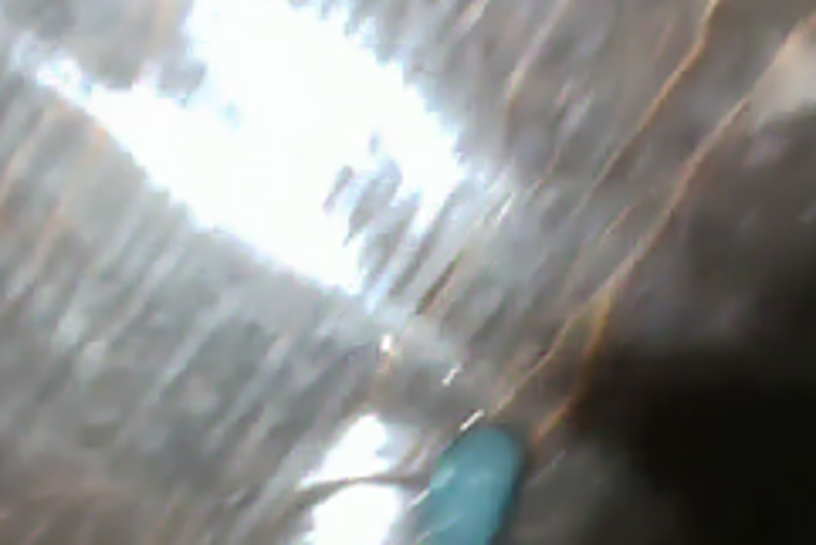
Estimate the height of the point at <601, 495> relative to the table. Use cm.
0.0 cm
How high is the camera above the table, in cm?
42.5 cm
